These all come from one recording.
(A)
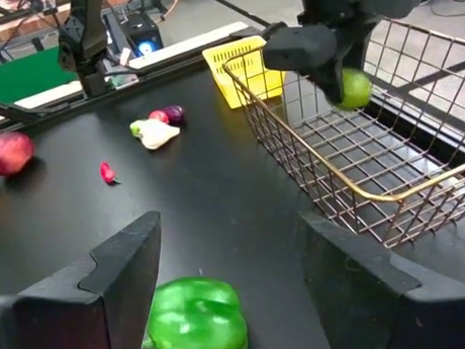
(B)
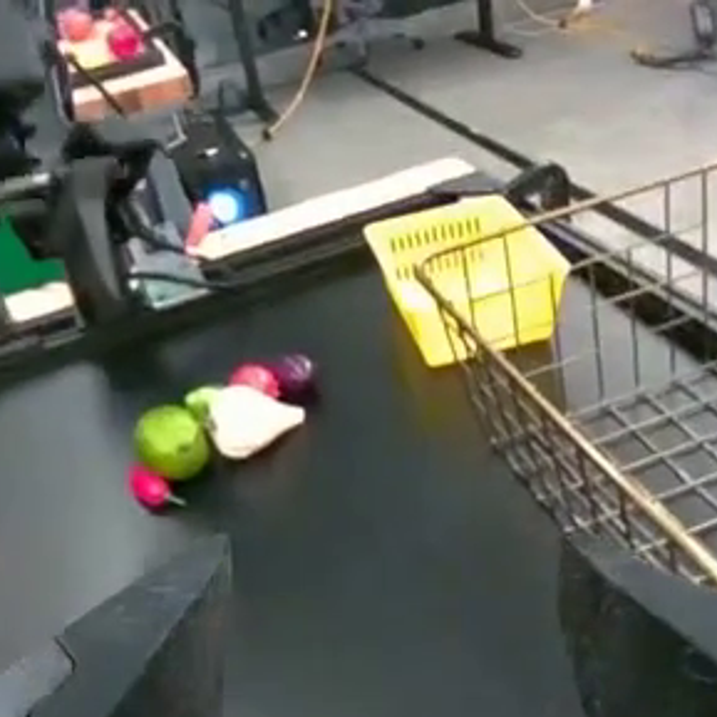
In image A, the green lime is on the right.
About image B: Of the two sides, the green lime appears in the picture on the left.
